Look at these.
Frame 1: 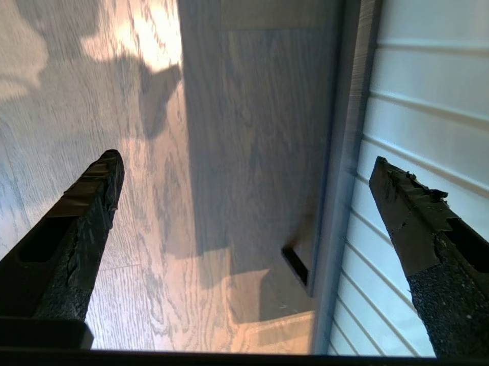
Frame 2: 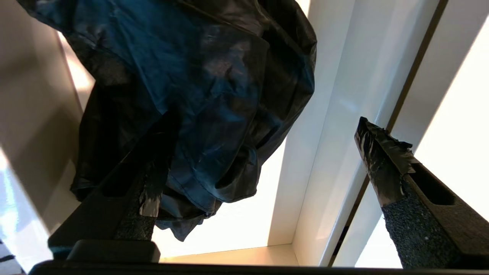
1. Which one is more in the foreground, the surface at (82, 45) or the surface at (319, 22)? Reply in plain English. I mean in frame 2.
Pretty sure it's the surface at (82, 45).
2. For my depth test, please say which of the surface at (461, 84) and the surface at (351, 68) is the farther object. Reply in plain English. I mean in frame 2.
I'd go with the surface at (351, 68).
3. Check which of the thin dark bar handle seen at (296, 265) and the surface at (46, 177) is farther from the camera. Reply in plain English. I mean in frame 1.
The thin dark bar handle seen at (296, 265), by depth.
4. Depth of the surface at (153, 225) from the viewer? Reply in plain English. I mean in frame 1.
It's 44.9cm away.
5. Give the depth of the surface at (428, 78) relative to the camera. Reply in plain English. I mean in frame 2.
It's 11.4cm away.
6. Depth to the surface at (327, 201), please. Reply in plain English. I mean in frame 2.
That's 25.5cm.
